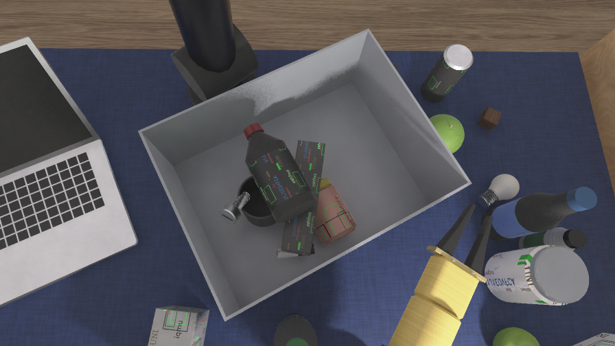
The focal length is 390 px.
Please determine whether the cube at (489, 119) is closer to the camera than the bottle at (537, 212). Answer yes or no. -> No
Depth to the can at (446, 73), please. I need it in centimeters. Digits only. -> 69.9
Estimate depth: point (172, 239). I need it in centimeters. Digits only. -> 70.0
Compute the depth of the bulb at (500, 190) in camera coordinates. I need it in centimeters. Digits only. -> 71.6
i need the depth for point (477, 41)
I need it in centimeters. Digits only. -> 194.6
